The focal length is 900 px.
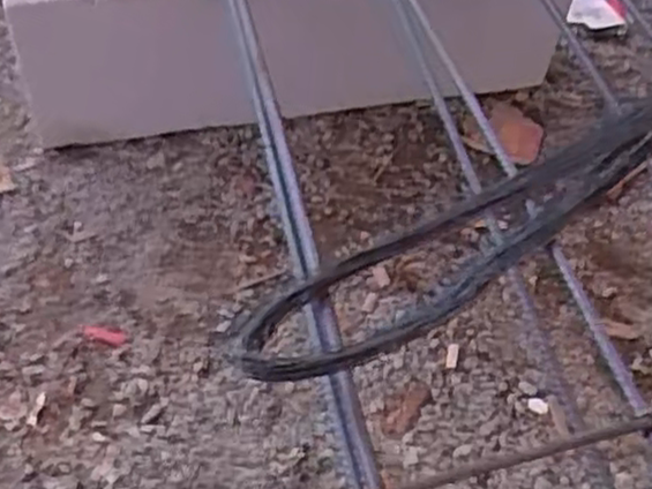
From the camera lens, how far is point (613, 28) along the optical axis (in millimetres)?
1188

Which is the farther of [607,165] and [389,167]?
[389,167]

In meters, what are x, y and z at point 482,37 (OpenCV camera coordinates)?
(0.183, -0.241, 1.041)

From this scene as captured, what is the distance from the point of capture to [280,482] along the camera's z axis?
757 millimetres

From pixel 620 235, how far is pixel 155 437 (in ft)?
1.760

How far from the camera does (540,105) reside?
3.629 feet

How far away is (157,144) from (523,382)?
0.458m

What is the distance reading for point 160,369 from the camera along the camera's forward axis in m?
0.817

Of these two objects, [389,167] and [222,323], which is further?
[389,167]

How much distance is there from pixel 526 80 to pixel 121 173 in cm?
50.6

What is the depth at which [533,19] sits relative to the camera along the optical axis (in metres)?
1.019

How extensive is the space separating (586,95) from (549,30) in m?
0.114

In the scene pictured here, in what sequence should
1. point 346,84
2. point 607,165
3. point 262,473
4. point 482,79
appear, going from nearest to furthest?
point 607,165 → point 262,473 → point 346,84 → point 482,79

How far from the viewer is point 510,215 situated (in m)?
0.642

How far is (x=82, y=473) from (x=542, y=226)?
1.406 ft

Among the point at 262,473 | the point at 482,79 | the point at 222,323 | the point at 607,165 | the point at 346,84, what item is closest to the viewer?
the point at 607,165

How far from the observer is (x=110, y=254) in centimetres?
89.5

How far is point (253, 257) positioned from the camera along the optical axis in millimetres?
906

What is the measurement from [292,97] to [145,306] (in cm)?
31.2

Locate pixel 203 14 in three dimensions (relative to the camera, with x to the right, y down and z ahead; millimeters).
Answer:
(-109, -205, 800)

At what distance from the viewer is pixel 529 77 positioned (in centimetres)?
110.4

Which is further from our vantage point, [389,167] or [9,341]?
[389,167]

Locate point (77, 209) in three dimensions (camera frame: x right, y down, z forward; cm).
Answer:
(-25.3, -3.6, 92.0)
